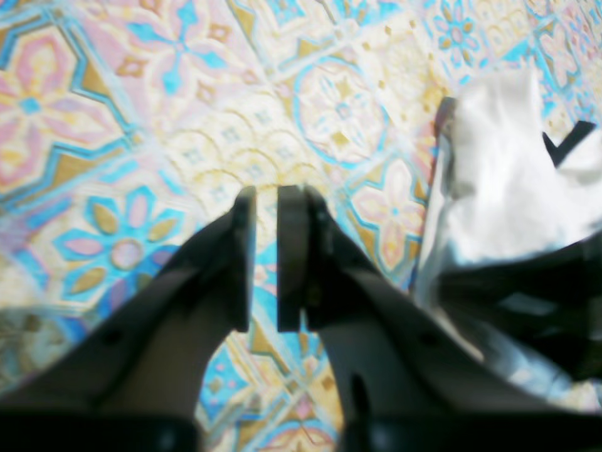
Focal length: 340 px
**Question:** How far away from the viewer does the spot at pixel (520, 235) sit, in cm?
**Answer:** I'd say 33.9 cm.

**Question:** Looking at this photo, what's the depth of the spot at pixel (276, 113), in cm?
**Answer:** I'd estimate 23.3 cm.

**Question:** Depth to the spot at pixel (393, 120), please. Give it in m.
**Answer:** I'd say 0.289 m.

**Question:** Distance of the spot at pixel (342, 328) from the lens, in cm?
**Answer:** The spot at pixel (342, 328) sits about 8.6 cm away.

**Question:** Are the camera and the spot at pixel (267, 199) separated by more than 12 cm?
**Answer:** yes

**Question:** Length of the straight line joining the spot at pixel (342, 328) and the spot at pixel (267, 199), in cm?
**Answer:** approx 14.5 cm

